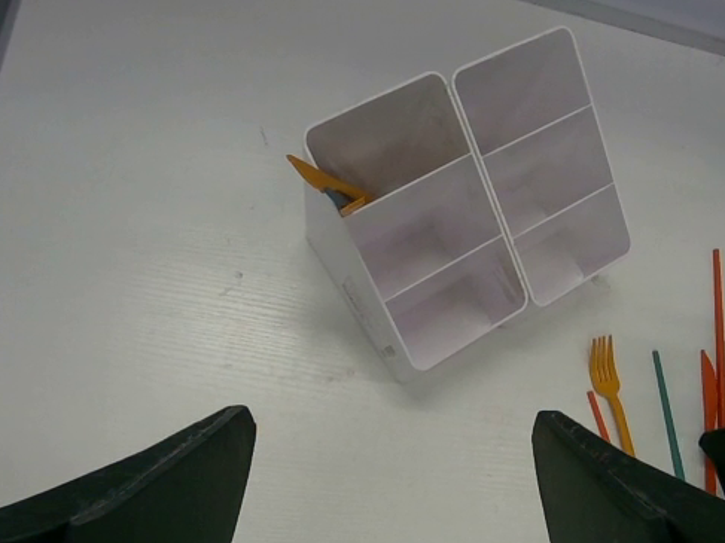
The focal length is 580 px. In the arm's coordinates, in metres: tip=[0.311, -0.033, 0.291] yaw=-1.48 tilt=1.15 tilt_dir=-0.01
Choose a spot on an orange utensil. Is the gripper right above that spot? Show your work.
Orange utensil: at (329, 182)
Where the gripper would land: (319, 472)
Offset right in the picture: about -0.010 m
Offset up in the picture: about 0.152 m
Picture right, in the arm's axes = (cos(yaw), sin(yaw)) = (cos(-1.48), sin(-1.48)) = (0.091, -0.996)
Picture up, in the arm's axes = (-sin(yaw), cos(yaw)) = (0.996, 0.091)
Move = offset right * picture right + offset up * picture up = -0.010 * (0.091, -0.996) + 0.152 * (0.996, 0.091) = (0.150, 0.024) m
Target = tip + move = (0.311, -0.033) + (0.150, 0.024) = (0.461, -0.009) m
Length of the move = sqrt(0.150^2 + 0.024^2) = 0.152 m
Lined up (within 0.02 m)? 0.152 >= 0.02, so no
